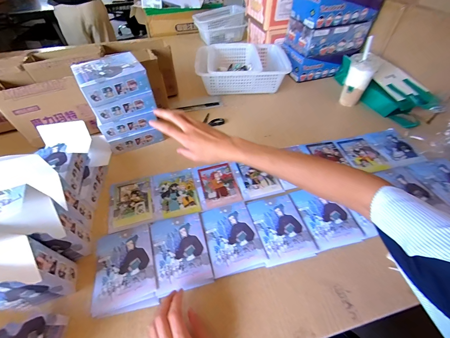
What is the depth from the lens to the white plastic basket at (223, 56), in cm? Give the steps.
Edge pixels: (195, 70), (292, 67)
True size parallel to the image plane ≈ 39.2 cm
Apparent size = sqrt((292 - 195)^2 + (70 - 67)^2) = 97 px
Focal length ≈ 210 px
Depth = focal length * true size / apparent size = 210 * 39.2 / 97 = 84.9 cm
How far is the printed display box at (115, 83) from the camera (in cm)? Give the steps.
Edge pixels: (79, 87), (144, 67)
True size parallel to the image plane ≈ 17.4 cm
Apparent size = sqrt((144 - 79)^2 + (87 - 67)^2) = 68 px
Depth = focal length * true size / apparent size = 210 * 17.4 / 68 = 53.7 cm
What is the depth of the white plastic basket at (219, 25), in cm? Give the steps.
Edge pixels: (193, 22), (245, 15)
True size parallel to the image plane ≈ 27.9 cm
Apparent size = sqrt((245 - 193)^2 + (22 - 15)^2) = 52 px
Depth = focal length * true size / apparent size = 210 * 27.9 / 52 = 112.7 cm
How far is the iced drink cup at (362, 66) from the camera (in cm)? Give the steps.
Edge pixels: (373, 37), (339, 96)
True size parallel to the image plane ≈ 22.9 cm
Apparent size = sqrt((373 - 339)^2 + (96 - 37)^2) = 68 px
Depth = focal length * true size / apparent size = 210 * 22.9 / 68 = 70.7 cm
